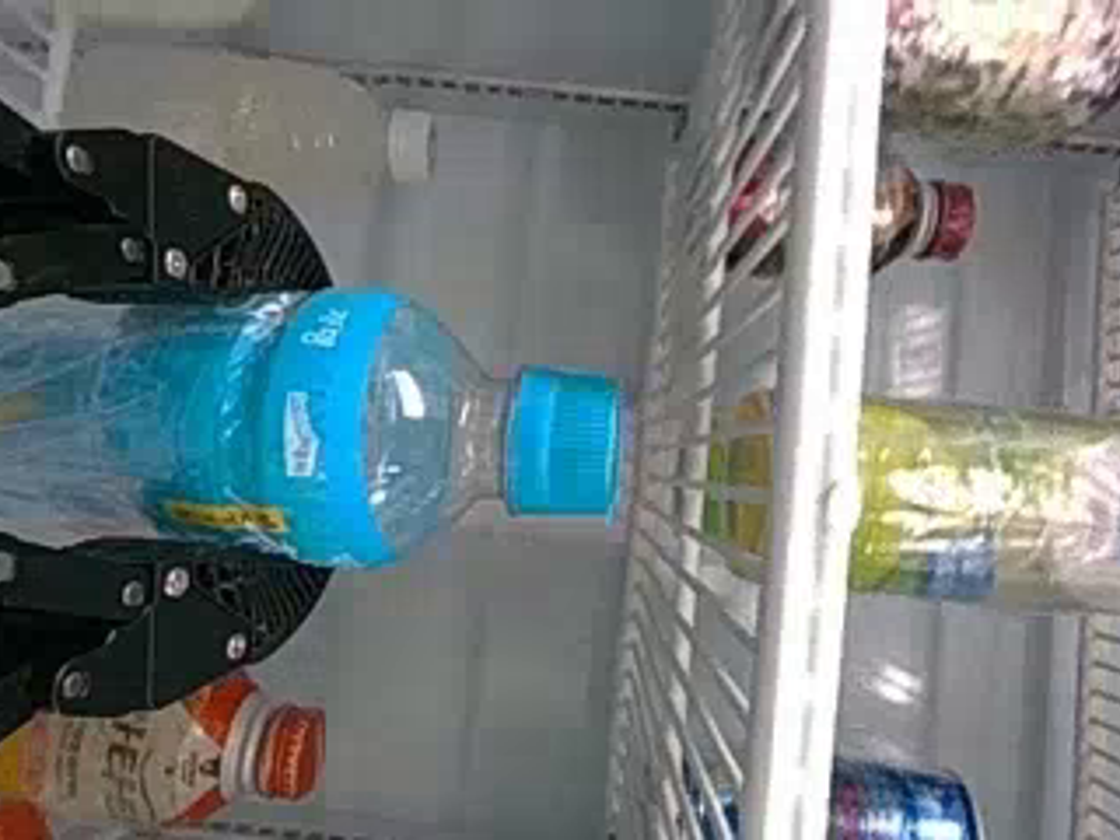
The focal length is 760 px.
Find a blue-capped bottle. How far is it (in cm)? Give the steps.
Location: (288, 425)
Endpoints: (285, 295), (285, 551)
Size in the image = 551 − 295 = 256 px
True size ≈ 5.2 cm
Distance from the camera = focal length × true size / size in the image = 760 × 5.2 / 256 = 15.4 cm
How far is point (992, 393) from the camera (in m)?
0.50
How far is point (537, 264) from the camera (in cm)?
49.7
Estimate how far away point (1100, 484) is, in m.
0.19
